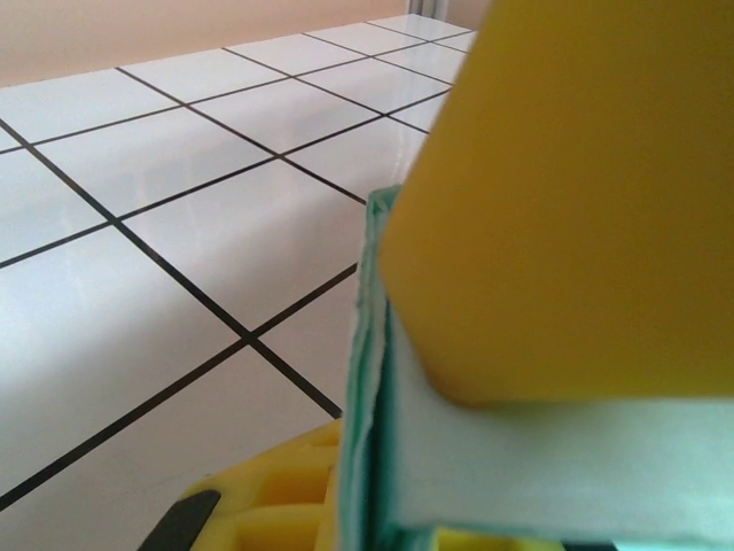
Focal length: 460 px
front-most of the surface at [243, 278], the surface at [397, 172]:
surface at [243, 278]
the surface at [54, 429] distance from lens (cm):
13.3
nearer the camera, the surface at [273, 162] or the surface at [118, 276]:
surface at [118, 276]
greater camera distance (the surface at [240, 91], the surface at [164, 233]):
surface at [240, 91]
